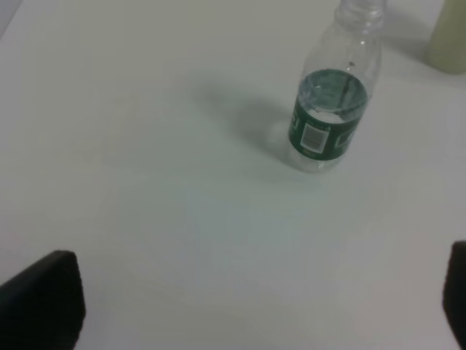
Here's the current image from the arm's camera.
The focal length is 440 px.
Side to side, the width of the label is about 0.054 m.
